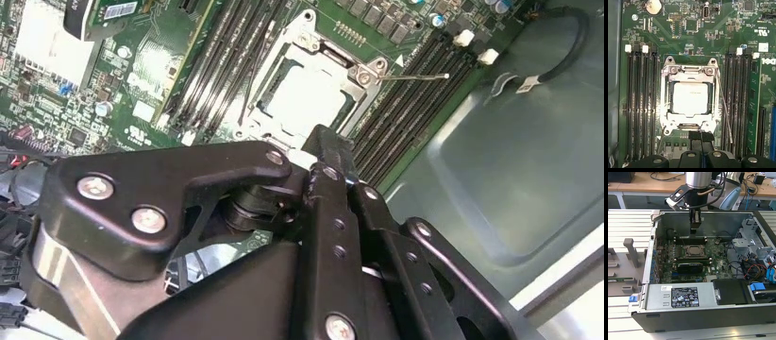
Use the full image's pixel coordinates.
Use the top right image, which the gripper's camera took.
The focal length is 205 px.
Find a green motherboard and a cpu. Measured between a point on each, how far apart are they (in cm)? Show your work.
Green motherboard: at (694, 24), depth ≈ 26.7 cm
Cpu: at (689, 98), depth ≈ 26.2 cm
Gap across the image ≈ 9.7 cm
Depth gap = 26.7 − 26.2 = 0.5 cm
Distance = √(gap across the image² + depth gap²) = √(9.7² + 0.5²) = 9.7 cm
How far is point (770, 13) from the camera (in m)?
0.27
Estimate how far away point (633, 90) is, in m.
0.26
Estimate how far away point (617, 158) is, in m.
0.26
